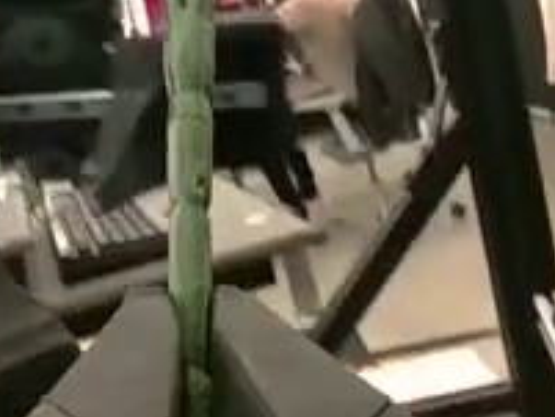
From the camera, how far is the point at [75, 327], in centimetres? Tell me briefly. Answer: The point at [75, 327] sits 98.6 centimetres from the camera.
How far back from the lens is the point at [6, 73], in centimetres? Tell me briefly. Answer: Along the camera's viewing axis, the point at [6, 73] is 33.2 centimetres out.
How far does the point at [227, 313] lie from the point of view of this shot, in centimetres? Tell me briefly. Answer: The point at [227, 313] sits 9.8 centimetres from the camera.
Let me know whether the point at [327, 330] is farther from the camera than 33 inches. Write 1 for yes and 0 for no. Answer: 0
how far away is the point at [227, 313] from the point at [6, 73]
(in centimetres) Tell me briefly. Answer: distance from the point at [6, 73] to the point at [227, 313] is roughly 26.2 centimetres
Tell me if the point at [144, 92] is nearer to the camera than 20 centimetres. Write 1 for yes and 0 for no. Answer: 0
